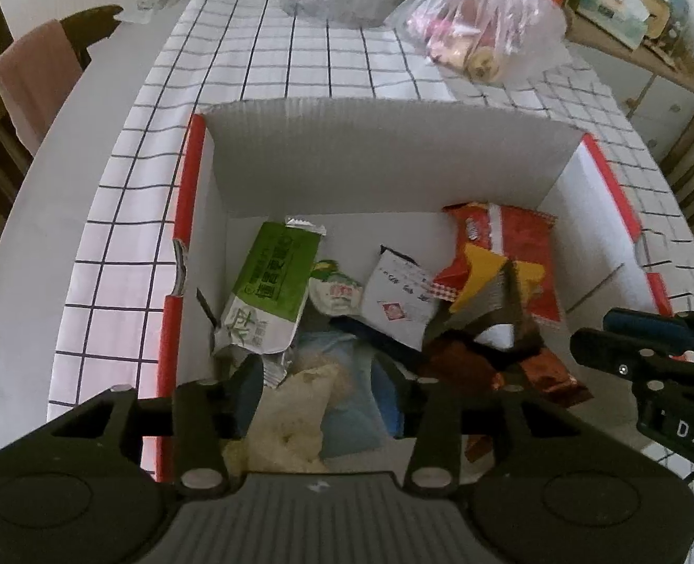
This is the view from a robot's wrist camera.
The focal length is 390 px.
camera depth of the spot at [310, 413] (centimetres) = 20.5
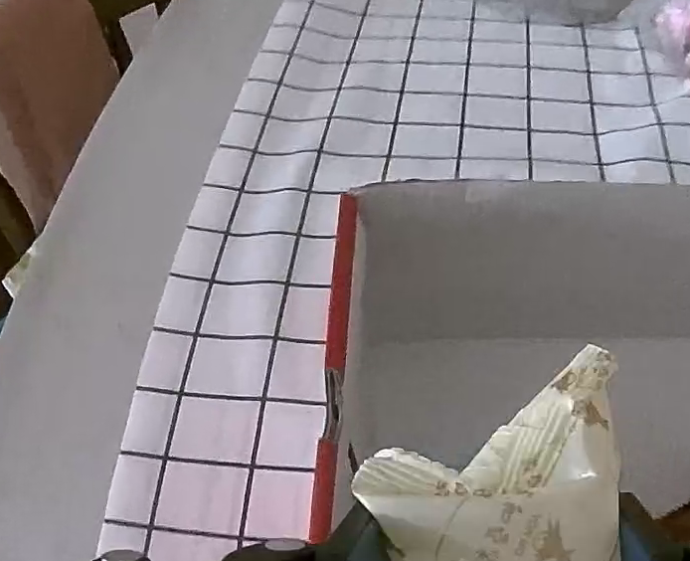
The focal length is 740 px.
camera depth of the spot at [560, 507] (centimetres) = 12.9
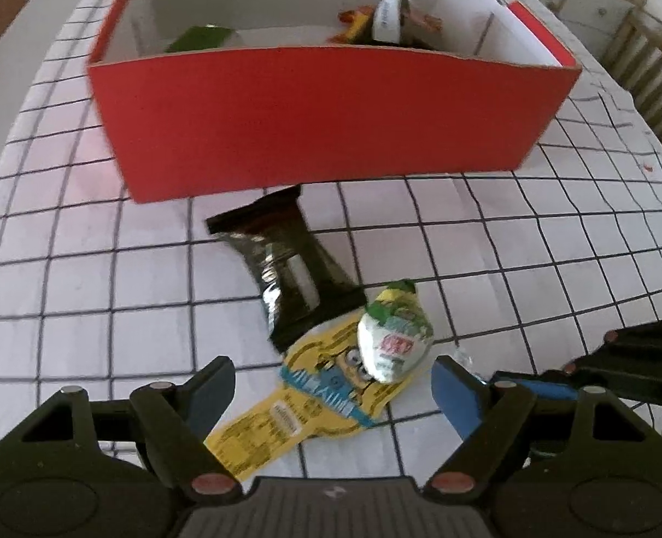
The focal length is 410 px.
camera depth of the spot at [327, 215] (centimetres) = 25.0
